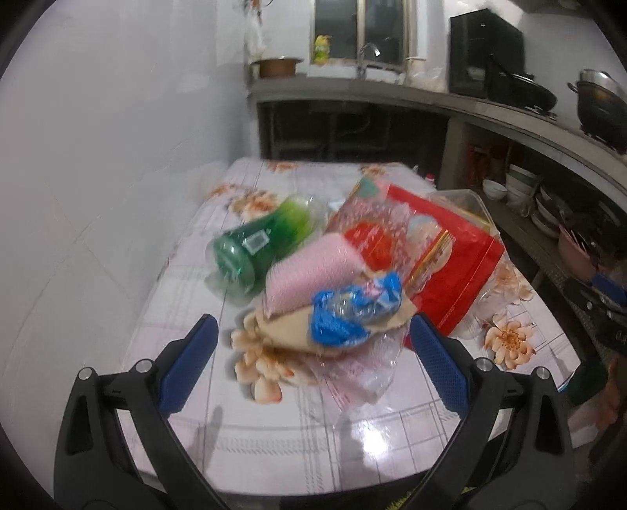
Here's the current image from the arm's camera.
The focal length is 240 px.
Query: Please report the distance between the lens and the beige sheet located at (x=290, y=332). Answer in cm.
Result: Approximately 19.9 centimeters.
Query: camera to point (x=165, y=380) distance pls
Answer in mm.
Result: Approximately 59 millimeters.
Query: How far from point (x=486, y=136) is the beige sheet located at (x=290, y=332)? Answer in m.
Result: Approximately 1.256 meters.
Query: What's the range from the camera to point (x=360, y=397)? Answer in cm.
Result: Approximately 17.7 centimeters.
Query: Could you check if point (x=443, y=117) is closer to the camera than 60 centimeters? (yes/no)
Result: No.
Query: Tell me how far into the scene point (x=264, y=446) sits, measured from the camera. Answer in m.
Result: Approximately 0.138 meters.
